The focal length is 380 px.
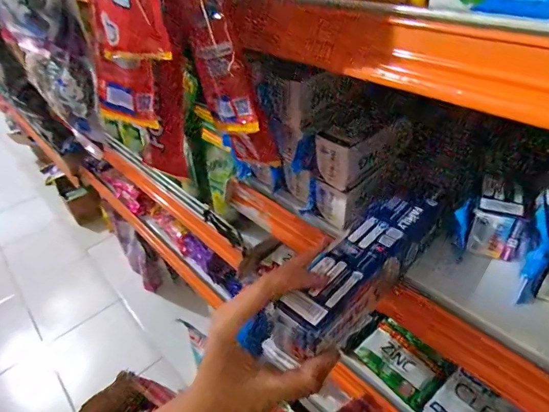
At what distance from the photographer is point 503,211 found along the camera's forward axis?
30.5cm

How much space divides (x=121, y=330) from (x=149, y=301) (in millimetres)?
236

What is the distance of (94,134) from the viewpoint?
30.2cm

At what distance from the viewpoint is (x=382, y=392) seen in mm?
438

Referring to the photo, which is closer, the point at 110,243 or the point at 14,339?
the point at 110,243

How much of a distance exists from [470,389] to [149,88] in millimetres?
435

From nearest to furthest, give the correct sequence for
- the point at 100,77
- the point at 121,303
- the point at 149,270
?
the point at 100,77 → the point at 149,270 → the point at 121,303

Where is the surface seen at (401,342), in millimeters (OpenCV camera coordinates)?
(156, 168, 471)

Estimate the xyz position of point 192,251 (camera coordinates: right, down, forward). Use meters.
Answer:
(-0.180, 0.101, 0.846)

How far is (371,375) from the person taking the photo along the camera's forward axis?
0.451m

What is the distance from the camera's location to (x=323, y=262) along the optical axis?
0.899ft

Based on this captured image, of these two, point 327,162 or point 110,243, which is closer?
point 327,162

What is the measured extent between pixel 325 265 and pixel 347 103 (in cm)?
14.2

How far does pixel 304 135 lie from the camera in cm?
34.6

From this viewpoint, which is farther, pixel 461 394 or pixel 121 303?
pixel 121 303

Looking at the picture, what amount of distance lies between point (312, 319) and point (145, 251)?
97.3 cm

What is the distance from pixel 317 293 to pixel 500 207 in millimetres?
173

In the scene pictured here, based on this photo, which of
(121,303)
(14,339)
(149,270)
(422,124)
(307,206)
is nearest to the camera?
(422,124)

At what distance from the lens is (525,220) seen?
0.299m

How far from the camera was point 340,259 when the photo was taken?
27.6cm

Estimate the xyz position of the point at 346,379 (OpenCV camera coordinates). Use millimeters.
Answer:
(86, 207, 457)

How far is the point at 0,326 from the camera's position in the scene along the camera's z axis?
173.8 cm

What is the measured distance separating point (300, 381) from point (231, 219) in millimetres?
387
